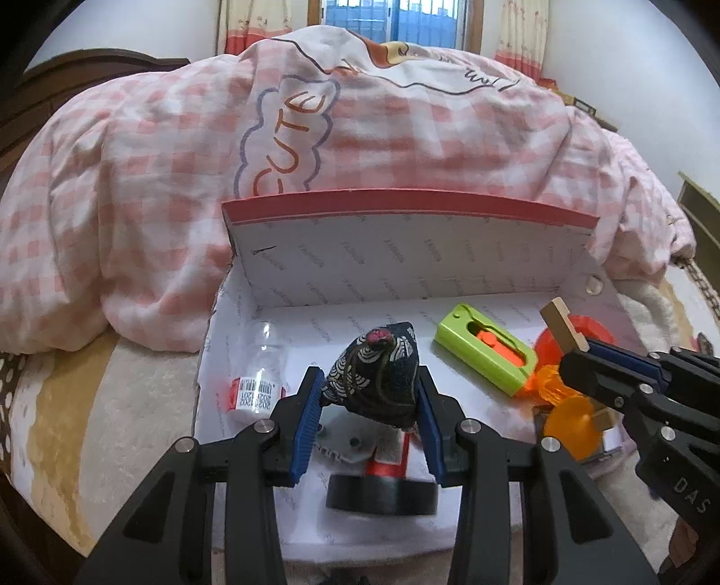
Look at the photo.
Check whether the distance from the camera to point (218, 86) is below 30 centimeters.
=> Yes
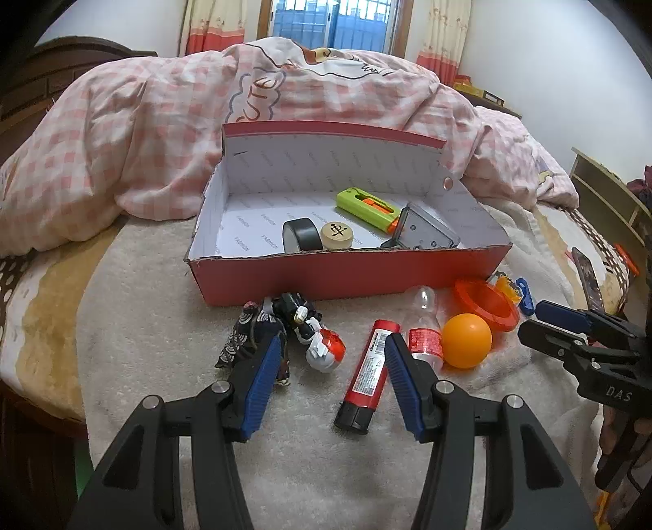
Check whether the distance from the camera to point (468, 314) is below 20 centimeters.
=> Yes
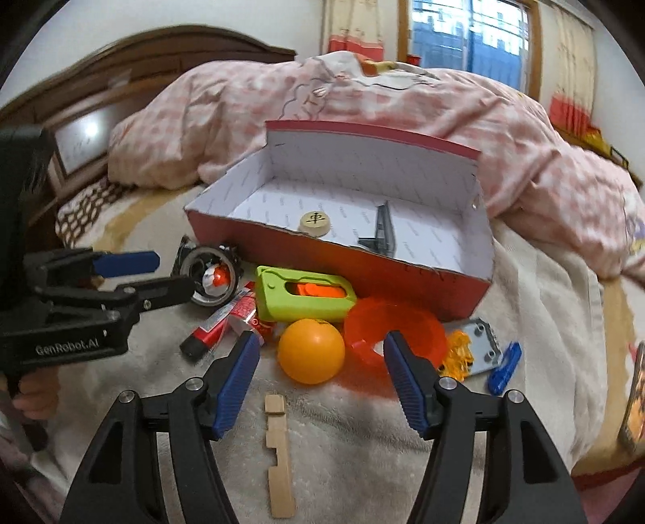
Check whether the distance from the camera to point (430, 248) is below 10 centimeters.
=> No
